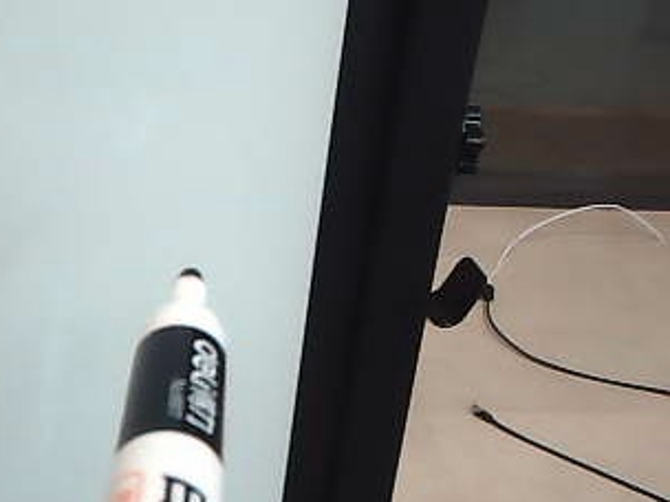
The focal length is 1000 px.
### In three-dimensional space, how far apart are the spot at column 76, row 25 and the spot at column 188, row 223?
7.1 cm

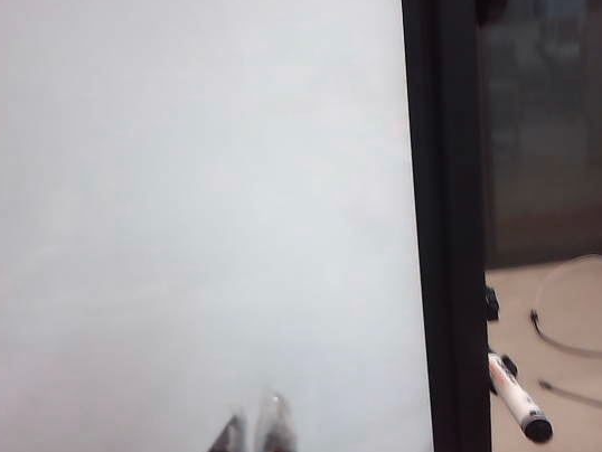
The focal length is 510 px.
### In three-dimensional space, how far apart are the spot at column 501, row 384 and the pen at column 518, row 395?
1.8 cm

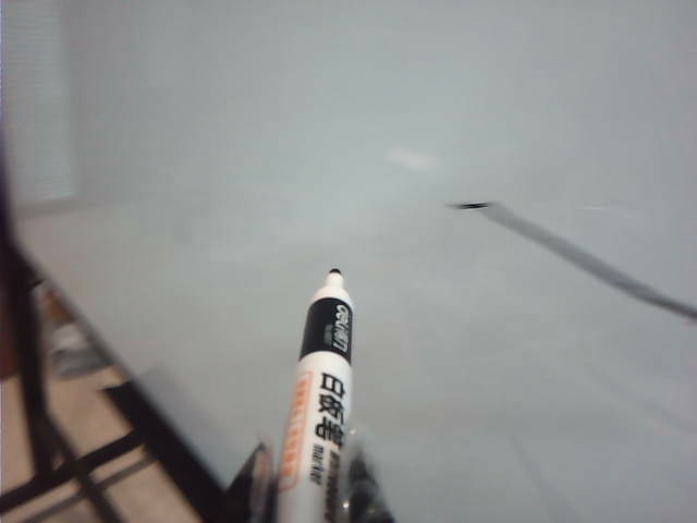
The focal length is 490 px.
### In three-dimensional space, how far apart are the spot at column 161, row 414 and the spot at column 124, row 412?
4.0 cm

